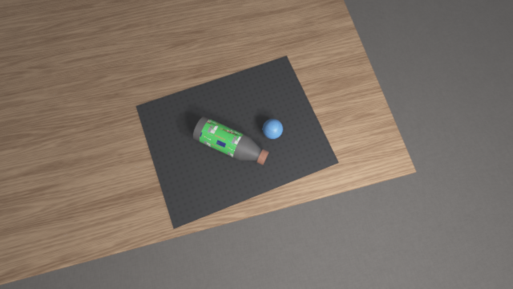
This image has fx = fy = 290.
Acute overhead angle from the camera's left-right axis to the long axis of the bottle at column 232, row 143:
25°
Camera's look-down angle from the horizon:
73°
